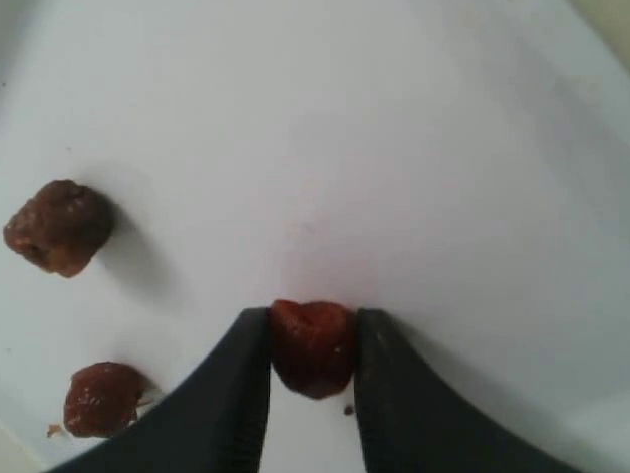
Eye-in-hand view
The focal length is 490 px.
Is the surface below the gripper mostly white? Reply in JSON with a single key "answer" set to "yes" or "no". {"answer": "yes"}
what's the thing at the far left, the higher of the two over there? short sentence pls It's a lumpy, dark reddish-brown piece that looks a bit like dried fruit.
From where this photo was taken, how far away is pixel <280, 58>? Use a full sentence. The camera is separated from pixel <280, 58> by 10.7 cm.
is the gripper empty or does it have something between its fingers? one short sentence It has something between its fingers.
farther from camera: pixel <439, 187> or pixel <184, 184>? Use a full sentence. Between pixel <439, 187> and pixel <184, 184>, the more distant from the lens is pixel <184, 184>.
